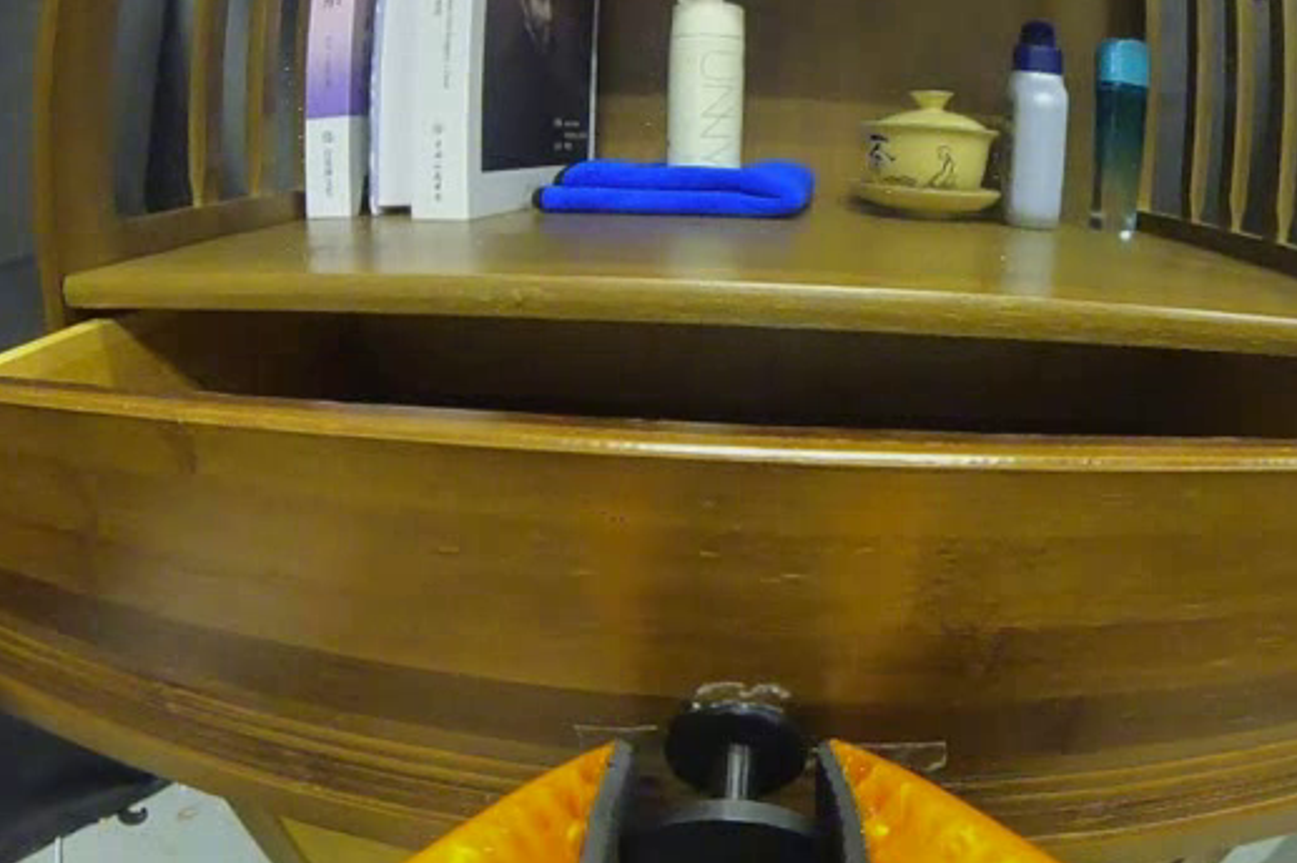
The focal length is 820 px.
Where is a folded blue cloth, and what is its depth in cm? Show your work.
Location: (681, 191)
Edge pixels: (543, 189), (814, 189)
Size in pixels = 814 − 543 = 271 px
Real size ≈ 14.4 cm
Depth = focal length × real size ÷ size in pixels = 820 × 14.4 ÷ 271 = 43.6 cm
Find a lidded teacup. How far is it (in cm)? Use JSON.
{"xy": [931, 149], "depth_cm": 42.6}
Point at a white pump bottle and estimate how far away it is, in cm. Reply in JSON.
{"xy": [703, 56], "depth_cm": 43.1}
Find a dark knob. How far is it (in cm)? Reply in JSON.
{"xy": [731, 826], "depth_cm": 10.0}
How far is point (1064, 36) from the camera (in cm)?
50.4
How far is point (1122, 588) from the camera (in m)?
0.12
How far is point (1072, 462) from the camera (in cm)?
11.4
